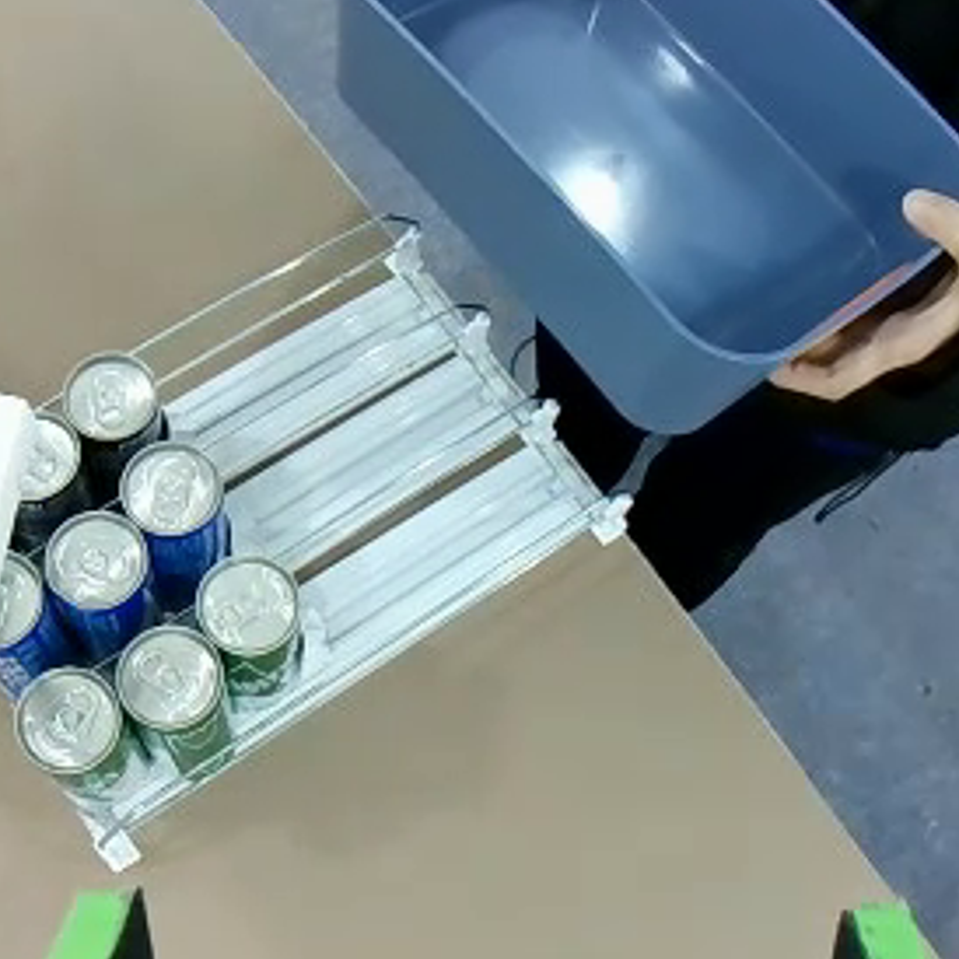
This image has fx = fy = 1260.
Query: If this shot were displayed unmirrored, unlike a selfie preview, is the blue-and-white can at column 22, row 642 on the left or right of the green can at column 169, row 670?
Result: left
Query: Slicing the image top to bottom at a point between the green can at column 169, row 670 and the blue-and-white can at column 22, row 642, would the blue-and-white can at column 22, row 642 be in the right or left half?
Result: left
